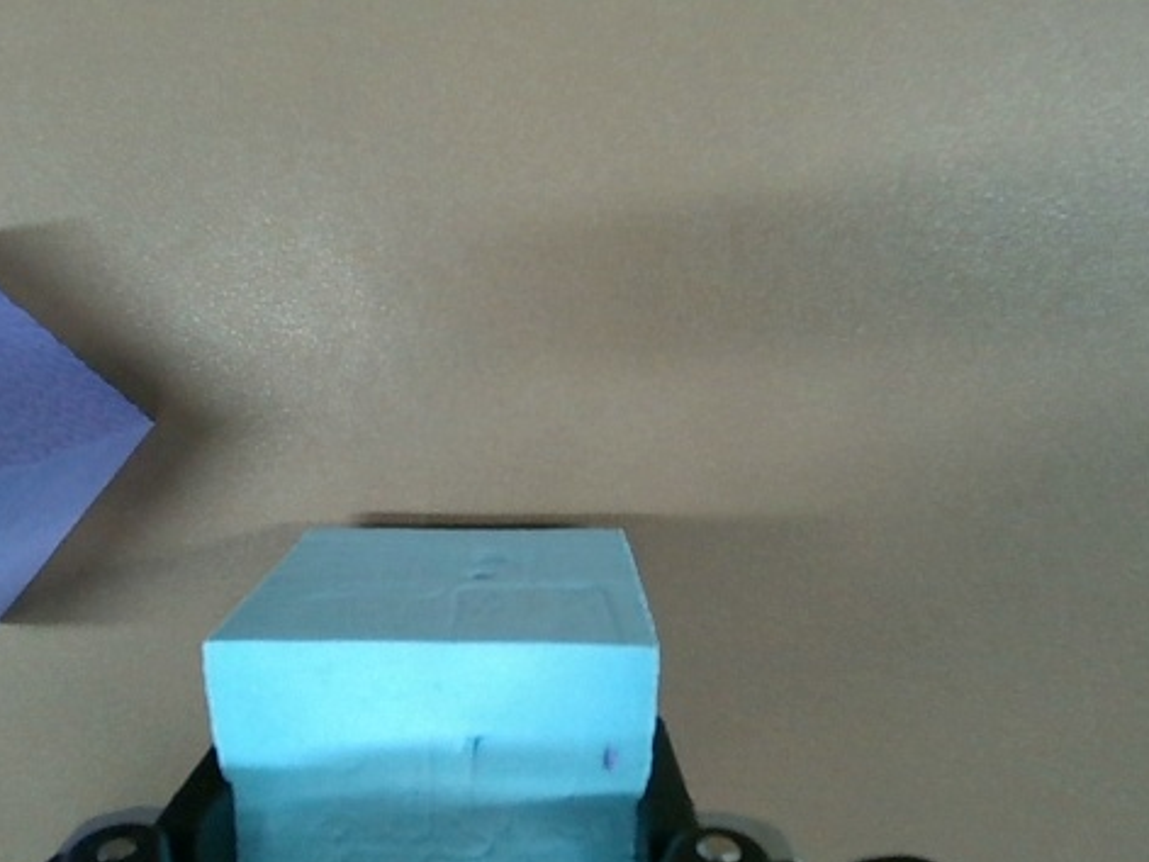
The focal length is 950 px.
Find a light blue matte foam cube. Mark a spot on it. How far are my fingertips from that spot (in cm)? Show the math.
Where the fingertips would meet: at (445, 793), depth ≈ 16.4 cm
Light blue matte foam cube: at (434, 700), depth ≈ 12.5 cm
Ahead = object depth - fingertip depth = 12.5 - 16.4 = -3.9 cm
Right of the fingertips ≈ 0.1 cm
Down from the fingertips ≈ -2.7 cm
Straight-line distance = sqrt(ahead^2 + right^2 + down^2) = sqrt((-3.9)^2 + 0.1^2 + (-2.7)^2) = 4.7 cm
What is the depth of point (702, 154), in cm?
18.2
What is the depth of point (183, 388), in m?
0.196
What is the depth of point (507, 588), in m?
0.146
